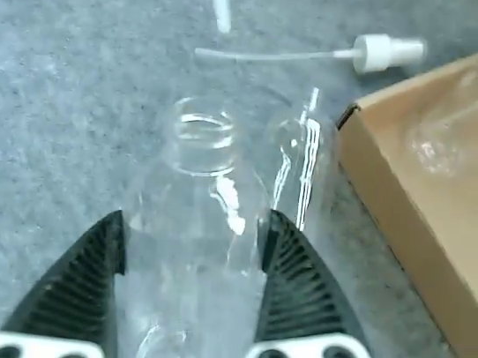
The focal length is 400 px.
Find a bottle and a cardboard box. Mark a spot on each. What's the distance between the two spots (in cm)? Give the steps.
Bottle: at (300, 137), depth ≈ 23.6 cm
Cardboard box: at (377, 154), depth ≈ 19.2 cm
Gap in the image plane ≈ 2.8 cm
Depth gap = 23.6 - 19.2 = 4.4 cm
Total distance = sqrt(gap in the image plane^2 + depth gap^2) = sqrt(2.8^2 + 4.4^2) = 5.2 cm
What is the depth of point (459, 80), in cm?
23.0
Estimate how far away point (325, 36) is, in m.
0.271
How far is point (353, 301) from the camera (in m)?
0.197
